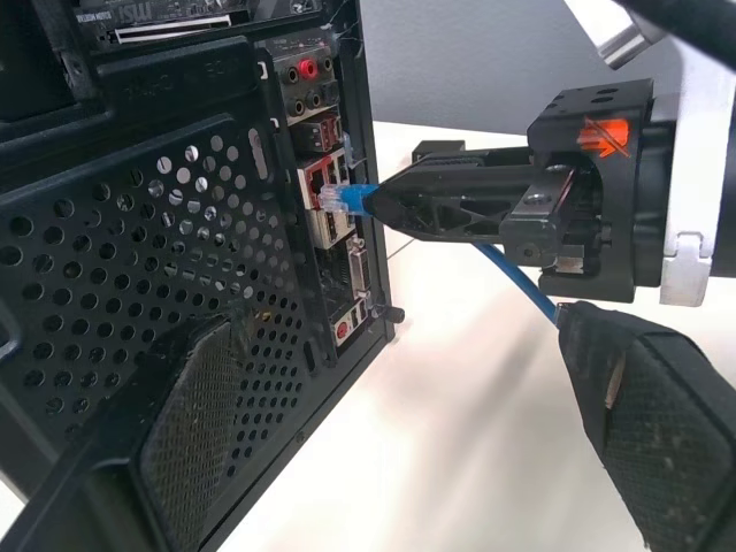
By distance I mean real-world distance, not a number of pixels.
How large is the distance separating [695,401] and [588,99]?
0.100 meters

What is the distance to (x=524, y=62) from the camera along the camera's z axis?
2.014ft

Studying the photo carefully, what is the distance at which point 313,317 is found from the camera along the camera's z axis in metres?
0.220

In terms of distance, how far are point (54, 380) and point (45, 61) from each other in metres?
0.084

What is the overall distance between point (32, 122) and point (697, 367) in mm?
144

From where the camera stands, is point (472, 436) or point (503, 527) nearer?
point (503, 527)

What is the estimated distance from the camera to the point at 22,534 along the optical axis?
51 millimetres

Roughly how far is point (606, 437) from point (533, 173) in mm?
82

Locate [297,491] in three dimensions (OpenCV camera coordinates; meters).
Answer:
(-0.035, 0.104, 0.218)

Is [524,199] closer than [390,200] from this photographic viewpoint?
Yes

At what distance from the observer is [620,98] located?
0.124 metres

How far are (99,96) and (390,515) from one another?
0.194 metres

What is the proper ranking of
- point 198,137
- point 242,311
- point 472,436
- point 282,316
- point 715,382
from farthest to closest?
point 472,436
point 282,316
point 198,137
point 242,311
point 715,382

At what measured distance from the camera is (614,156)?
118 mm

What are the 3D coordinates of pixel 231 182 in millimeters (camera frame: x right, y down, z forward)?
(-49, -34, 161)

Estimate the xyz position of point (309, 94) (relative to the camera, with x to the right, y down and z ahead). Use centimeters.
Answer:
(-2.4, -7.5, 18.5)

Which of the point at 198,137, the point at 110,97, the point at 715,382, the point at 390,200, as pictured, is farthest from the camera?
the point at 390,200

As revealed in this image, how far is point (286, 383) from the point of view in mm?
215

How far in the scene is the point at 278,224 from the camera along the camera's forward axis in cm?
18.6

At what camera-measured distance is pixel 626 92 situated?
0.128 meters

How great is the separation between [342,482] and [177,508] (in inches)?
6.70

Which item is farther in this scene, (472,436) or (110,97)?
(472,436)

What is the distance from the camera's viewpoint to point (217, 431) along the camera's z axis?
3.22 inches
